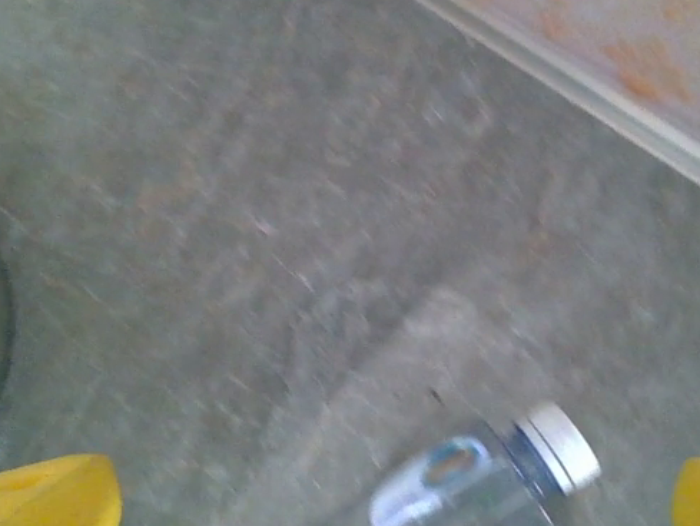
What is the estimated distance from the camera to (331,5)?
14.36 inches

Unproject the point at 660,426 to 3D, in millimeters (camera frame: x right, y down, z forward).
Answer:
(141, 74, 241)

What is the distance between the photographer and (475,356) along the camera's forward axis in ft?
0.886

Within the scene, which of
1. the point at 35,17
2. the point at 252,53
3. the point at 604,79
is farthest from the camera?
the point at 35,17

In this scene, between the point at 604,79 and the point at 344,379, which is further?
the point at 604,79

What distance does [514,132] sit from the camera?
1.002 feet

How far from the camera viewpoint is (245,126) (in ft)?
1.137

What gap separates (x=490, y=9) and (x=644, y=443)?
0.258 m

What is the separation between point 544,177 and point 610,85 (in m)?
0.077

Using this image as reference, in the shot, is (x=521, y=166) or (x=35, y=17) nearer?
(x=521, y=166)

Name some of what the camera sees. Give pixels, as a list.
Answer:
- clear white-capped bottle [474, 499]

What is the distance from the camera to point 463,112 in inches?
12.47

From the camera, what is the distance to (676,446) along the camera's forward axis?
0.236 metres

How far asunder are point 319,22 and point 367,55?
43 mm

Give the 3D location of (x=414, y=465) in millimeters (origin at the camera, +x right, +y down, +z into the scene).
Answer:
(30, 95, 260)

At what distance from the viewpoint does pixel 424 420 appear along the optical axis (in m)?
0.266

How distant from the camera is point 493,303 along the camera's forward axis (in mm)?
277

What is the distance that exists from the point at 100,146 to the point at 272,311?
6.52 inches
